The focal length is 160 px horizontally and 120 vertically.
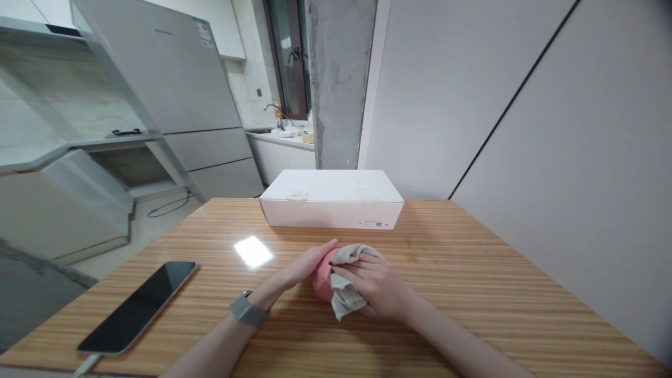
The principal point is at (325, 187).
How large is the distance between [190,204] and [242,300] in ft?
6.94

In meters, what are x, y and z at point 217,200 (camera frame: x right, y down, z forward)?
(-0.411, 0.068, 0.624)

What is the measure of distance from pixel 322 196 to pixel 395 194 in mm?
183

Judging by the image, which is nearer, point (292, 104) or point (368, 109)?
point (368, 109)

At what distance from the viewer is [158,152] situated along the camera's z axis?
5.116 ft

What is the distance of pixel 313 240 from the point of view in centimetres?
42.3

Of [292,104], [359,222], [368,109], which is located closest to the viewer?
[359,222]

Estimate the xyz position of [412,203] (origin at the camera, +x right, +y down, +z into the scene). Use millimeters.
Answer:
(297, 77, 554)

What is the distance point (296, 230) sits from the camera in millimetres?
456

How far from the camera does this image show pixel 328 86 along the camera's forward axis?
612 millimetres

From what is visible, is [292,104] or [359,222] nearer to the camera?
[359,222]

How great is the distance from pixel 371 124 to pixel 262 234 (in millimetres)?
635

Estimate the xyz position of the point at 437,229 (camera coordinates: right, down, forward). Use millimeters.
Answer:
(306, 155, 447)

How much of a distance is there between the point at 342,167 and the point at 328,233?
18.02 inches

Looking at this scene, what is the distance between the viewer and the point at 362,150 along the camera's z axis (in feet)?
2.39

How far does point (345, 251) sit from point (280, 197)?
224 mm

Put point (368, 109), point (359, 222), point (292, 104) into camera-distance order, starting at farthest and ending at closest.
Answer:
1. point (292, 104)
2. point (368, 109)
3. point (359, 222)

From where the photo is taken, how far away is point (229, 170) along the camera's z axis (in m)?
1.46

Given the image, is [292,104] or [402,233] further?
[292,104]

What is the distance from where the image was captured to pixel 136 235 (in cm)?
150.2

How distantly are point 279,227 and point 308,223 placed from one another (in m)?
0.09

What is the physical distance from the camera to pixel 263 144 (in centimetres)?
148.5

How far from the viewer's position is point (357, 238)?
16.56 inches
